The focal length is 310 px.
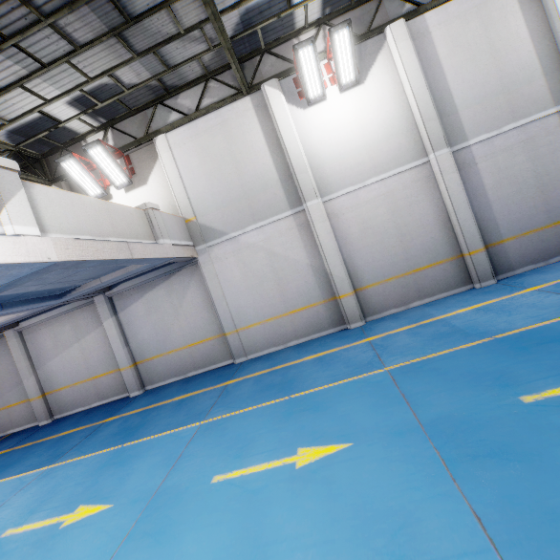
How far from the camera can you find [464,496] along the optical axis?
2.92 metres

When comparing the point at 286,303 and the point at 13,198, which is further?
the point at 286,303

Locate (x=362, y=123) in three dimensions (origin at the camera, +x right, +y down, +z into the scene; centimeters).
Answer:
(249, -473, 921)

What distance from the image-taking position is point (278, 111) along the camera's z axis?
9.22 metres

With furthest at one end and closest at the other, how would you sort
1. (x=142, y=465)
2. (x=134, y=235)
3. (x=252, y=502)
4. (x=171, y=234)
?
1. (x=171, y=234)
2. (x=134, y=235)
3. (x=142, y=465)
4. (x=252, y=502)

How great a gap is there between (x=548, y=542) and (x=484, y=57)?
11.1m

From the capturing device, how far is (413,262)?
9397mm

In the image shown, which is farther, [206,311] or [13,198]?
[206,311]

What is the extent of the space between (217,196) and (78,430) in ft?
27.3

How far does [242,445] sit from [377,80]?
1016 cm

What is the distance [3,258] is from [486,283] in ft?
35.5

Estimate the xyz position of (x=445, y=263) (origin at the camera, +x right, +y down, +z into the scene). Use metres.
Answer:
(4.96, -0.51, 9.30)

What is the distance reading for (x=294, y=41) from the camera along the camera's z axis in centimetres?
926

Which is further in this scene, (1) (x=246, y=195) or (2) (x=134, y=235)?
(1) (x=246, y=195)

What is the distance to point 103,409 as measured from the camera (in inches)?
415

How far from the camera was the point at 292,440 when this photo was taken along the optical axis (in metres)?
4.77

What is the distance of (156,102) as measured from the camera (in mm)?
9819

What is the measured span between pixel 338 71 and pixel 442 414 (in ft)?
29.8

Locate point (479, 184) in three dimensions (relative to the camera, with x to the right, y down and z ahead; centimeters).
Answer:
(579, -278, 900)

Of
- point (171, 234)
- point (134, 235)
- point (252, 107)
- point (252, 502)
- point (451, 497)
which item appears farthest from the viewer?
point (252, 107)

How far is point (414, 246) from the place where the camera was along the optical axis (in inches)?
368

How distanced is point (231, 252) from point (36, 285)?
5.20 m

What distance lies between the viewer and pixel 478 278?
902 cm
